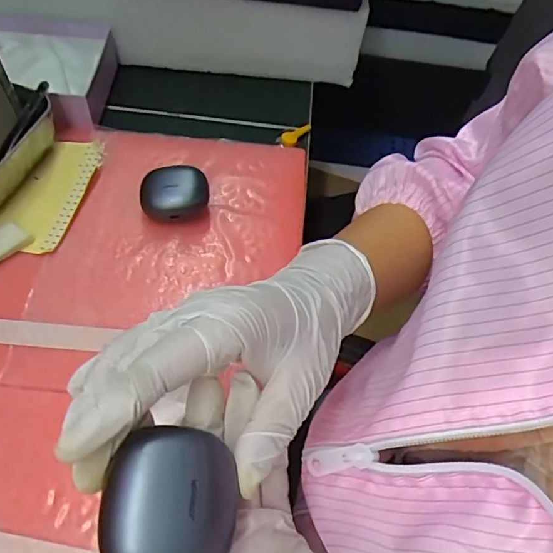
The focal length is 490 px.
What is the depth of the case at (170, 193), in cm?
41.9
